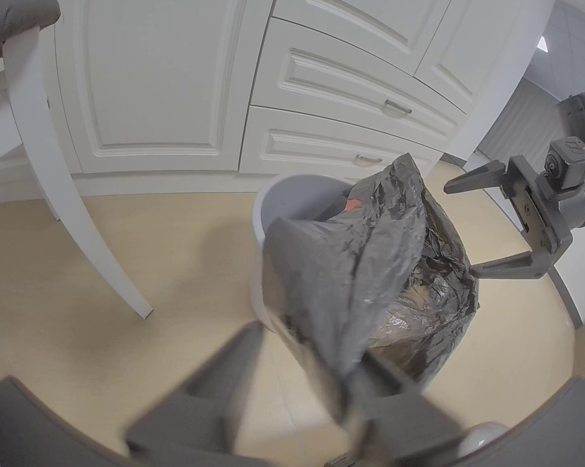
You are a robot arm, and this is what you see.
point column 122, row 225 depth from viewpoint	16.2 in
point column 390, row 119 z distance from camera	19.9 in
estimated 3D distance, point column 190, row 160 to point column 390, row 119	21.8 in
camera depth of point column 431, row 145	25.2 in
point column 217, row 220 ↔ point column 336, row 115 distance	15.8 in
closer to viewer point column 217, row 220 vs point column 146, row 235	point column 146, row 235
